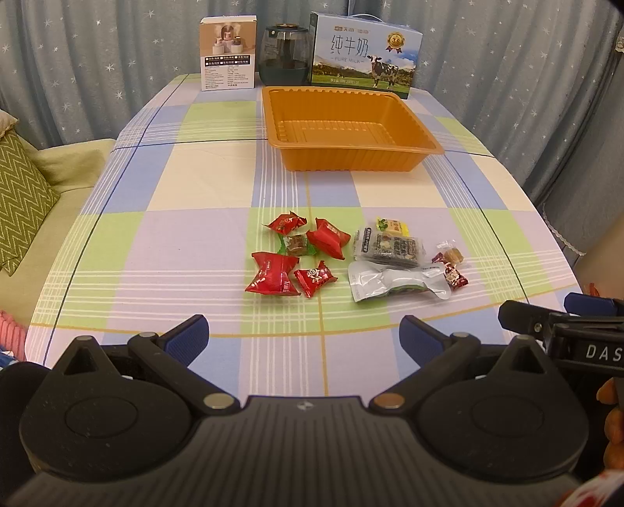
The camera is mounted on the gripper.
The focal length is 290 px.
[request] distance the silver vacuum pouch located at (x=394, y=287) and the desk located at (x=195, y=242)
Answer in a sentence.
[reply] The silver vacuum pouch located at (x=394, y=287) and the desk located at (x=195, y=242) sit about 22.9 centimetres from each other.
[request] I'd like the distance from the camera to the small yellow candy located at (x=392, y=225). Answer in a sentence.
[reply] From the lens, the small yellow candy located at (x=392, y=225) is about 35.7 centimetres away.
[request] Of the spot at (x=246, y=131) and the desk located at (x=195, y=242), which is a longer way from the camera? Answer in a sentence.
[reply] In terms of distance to the camera, between the spot at (x=246, y=131) and the desk located at (x=195, y=242) the larger belongs to the spot at (x=246, y=131).
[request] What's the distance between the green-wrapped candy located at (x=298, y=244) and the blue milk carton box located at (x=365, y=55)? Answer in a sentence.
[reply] Measured in 3D, the distance from the green-wrapped candy located at (x=298, y=244) to the blue milk carton box located at (x=365, y=55) is 57.0 centimetres.
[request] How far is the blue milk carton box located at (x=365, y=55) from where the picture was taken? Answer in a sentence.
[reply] From the lens, the blue milk carton box located at (x=365, y=55) is about 59.8 centimetres away.
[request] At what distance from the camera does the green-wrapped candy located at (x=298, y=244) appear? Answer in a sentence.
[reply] The z-distance from the camera to the green-wrapped candy located at (x=298, y=244) is 32.2 centimetres.
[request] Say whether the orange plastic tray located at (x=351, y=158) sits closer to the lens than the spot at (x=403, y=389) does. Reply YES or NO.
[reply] NO
